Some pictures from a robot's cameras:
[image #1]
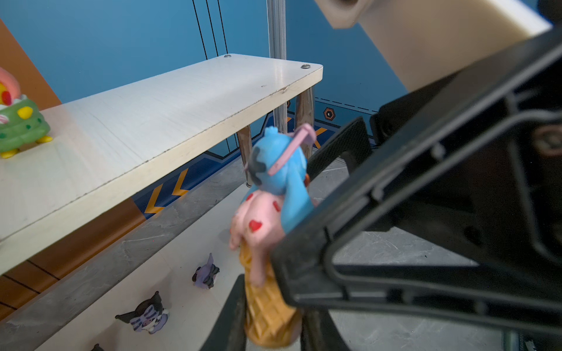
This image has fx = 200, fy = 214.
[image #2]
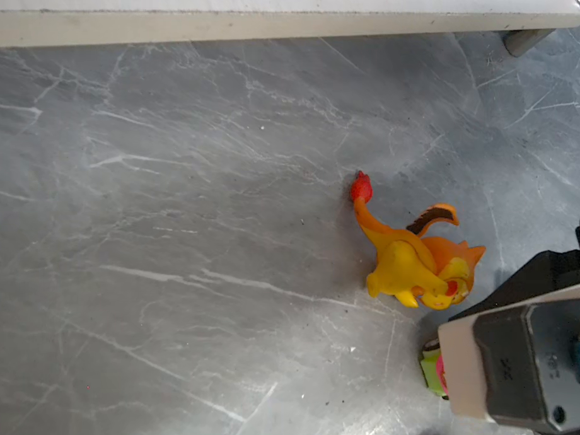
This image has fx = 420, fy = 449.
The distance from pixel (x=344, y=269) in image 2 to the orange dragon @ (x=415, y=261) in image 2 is 4.1 cm.
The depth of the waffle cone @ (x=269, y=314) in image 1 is 6.6 cm.
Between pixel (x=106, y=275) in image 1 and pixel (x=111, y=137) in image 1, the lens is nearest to pixel (x=111, y=137) in image 1.
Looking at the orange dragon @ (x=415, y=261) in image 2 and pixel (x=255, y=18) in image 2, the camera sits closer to pixel (x=255, y=18) in image 2.
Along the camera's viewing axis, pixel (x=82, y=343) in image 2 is 17.7 cm out.
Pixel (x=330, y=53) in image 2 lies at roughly 27.6 cm from the camera.
